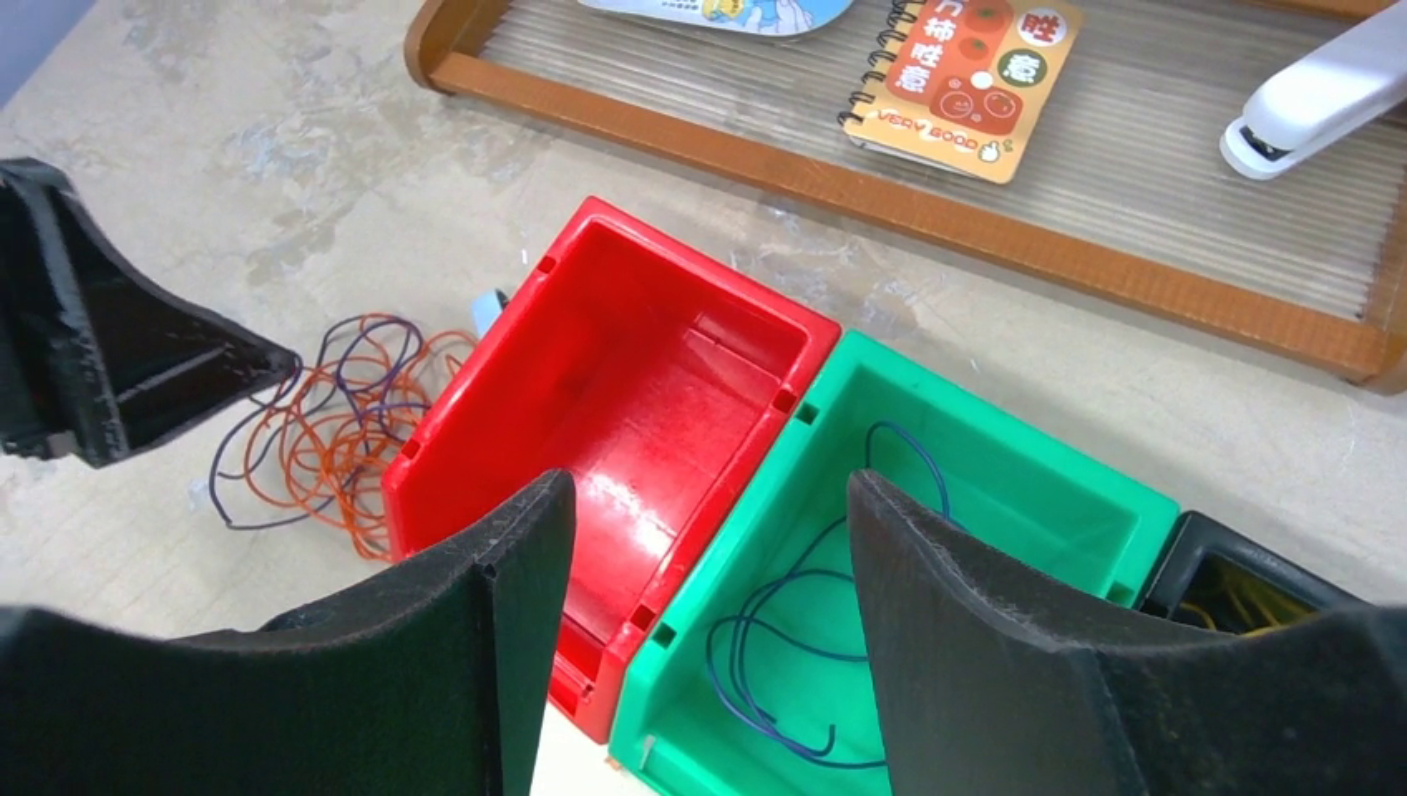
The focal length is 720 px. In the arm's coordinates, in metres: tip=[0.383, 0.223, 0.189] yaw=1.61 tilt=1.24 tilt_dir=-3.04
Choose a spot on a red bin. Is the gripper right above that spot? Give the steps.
Red bin: at (642, 365)
Going straight down, the gripper lands at: (787, 575)
Gap right in the picture ~ -0.067 m
Gap up in the picture ~ 0.102 m
Picture right, in the arm's axes = (cos(yaw), sin(yaw)) = (cos(1.61), sin(1.61)) = (-0.039, 0.999)
Picture up, in the arm's axes = (-sin(yaw), cos(yaw)) = (-0.999, -0.039)
Move = gap right * picture right + gap up * picture up = -0.067 * (-0.039, 0.999) + 0.102 * (-0.999, -0.039) = (-0.099, -0.071) m
New position = tip + move = (0.383, 0.223) + (-0.099, -0.071) = (0.284, 0.152) m
Distance to move = sqrt((-0.099)**2 + (-0.071)**2) = 0.122 m
Lined up (within 0.02 m)? 0.122 >= 0.02, so no
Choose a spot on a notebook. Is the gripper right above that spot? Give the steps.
Notebook: at (969, 57)
Going straight down, the gripper lands at: (787, 575)
Gap right in the picture ~ 0.097 m
Gap up in the picture ~ 0.233 m
Picture right, in the arm's axes = (cos(yaw), sin(yaw)) = (cos(1.61), sin(1.61)) = (-0.039, 0.999)
Picture up, in the arm's axes = (-sin(yaw), cos(yaw)) = (-0.999, -0.039)
Move = gap right * picture right + gap up * picture up = 0.097 * (-0.039, 0.999) + 0.233 * (-0.999, -0.039) = (-0.237, 0.088) m
New position = tip + move = (0.383, 0.223) + (-0.237, 0.088) = (0.146, 0.311) m
Distance to move = sqrt((-0.237)**2 + 0.088**2) = 0.253 m
Lined up (within 0.02 m)? 0.253 >= 0.02, so no
